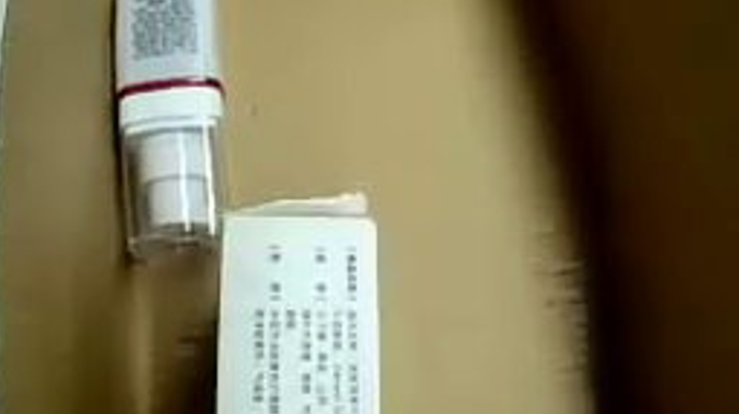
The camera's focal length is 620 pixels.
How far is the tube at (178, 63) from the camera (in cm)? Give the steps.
True span ≈ 2.7 cm
Endpoints: (117, 63), (218, 63)
Span in the image = 218 − 117 = 101 px
Distance from the camera = focal length × true span ÷ span in the image = 620 × 2.7 ÷ 101 = 16.6 cm
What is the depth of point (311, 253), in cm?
11.3
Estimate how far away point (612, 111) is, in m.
0.169
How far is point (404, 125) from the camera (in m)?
0.184
